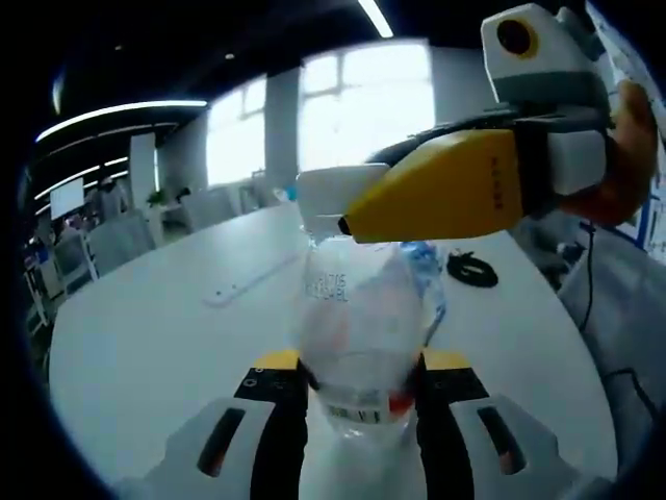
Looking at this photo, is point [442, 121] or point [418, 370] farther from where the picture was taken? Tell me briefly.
Farther: point [442, 121]
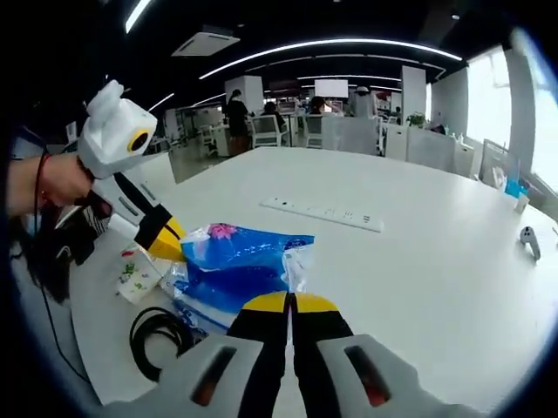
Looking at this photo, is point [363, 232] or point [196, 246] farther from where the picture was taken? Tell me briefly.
Farther: point [363, 232]
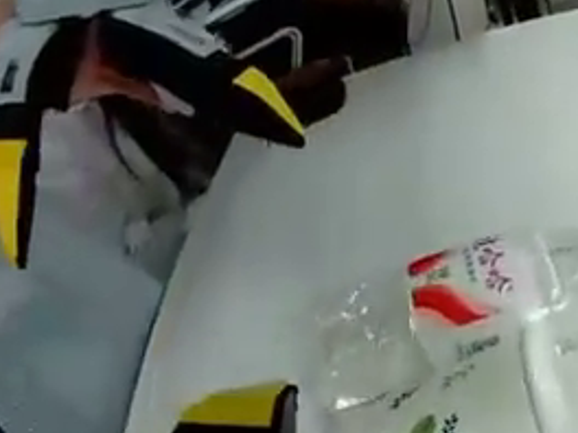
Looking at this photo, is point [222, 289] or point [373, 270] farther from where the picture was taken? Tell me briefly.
Farther: point [222, 289]
